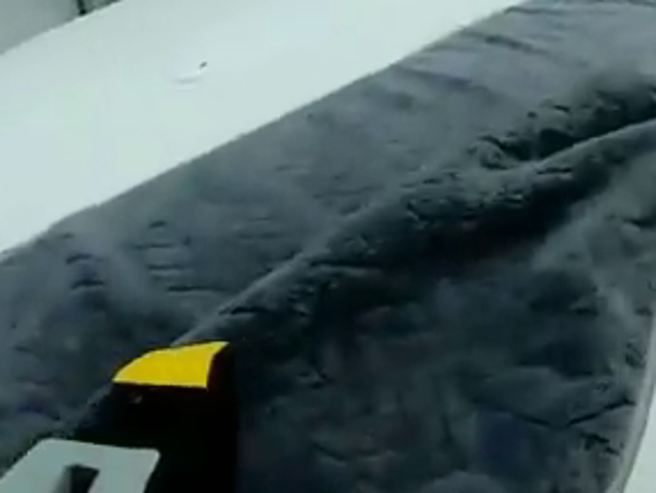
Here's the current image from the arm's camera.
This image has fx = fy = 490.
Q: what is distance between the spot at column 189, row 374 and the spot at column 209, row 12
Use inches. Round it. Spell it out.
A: twenty-five inches
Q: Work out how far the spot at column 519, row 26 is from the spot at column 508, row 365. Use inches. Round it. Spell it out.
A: fifteen inches
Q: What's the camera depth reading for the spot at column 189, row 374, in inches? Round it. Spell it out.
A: four inches
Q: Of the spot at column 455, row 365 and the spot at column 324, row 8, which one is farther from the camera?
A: the spot at column 324, row 8
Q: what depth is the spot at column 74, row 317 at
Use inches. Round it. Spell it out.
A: nine inches
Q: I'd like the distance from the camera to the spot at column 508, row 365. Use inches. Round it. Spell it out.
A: seven inches
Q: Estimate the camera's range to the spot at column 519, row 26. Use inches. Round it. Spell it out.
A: sixteen inches
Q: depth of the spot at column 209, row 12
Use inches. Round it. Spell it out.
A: twenty-five inches
